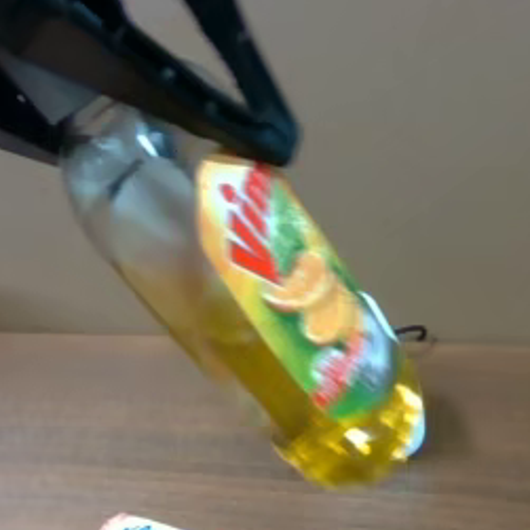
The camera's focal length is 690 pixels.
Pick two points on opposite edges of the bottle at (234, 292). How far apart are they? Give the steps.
Actual size ≈ 5.2 cm
Edges: (176, 341), (313, 226)
Apparent size = √((313 - 176)² + (341 - 226)²) = 179 px
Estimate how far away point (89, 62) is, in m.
0.150
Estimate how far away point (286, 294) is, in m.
0.192
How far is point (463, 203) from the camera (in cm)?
58.1
